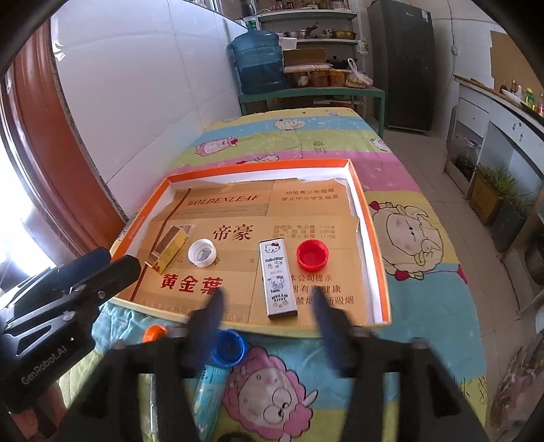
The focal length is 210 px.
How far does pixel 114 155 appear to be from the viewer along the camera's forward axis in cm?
29.3

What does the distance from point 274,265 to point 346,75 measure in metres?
1.217

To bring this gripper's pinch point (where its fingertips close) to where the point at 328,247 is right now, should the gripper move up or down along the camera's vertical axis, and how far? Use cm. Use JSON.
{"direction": "up", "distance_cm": 2.7}

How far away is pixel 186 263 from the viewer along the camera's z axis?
225 millimetres

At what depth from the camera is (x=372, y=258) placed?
176 millimetres

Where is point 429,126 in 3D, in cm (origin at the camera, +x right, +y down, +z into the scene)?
(170.6, -118.5, 149.9)

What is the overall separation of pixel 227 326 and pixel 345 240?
0.470 ft

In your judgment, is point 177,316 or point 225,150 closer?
point 177,316

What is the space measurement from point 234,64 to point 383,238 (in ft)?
3.936

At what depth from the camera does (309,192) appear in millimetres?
272

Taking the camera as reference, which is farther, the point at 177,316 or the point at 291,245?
the point at 291,245

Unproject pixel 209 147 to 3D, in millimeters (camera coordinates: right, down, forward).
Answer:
(-151, -226, 471)

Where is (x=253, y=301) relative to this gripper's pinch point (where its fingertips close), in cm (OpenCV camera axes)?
(-1.6, 2.1, 5.4)

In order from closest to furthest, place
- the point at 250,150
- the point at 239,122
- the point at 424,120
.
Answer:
the point at 250,150 → the point at 239,122 → the point at 424,120

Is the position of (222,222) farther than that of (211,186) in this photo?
No

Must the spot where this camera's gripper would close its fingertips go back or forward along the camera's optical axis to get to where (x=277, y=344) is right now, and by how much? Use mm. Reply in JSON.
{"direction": "forward", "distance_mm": 24}

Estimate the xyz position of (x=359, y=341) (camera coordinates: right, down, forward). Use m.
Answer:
(0.036, 0.042, 0.071)

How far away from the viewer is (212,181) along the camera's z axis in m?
0.322

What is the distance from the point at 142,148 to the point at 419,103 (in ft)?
7.677

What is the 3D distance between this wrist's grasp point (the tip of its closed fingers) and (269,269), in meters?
0.060

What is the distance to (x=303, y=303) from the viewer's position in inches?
6.88

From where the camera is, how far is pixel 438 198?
0.951m

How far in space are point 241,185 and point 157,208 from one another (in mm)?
142

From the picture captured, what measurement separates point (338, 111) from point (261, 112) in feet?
3.604

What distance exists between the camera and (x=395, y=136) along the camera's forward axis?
1552 mm

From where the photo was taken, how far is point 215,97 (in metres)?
0.695

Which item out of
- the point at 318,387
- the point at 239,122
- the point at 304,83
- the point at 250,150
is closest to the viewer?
the point at 318,387
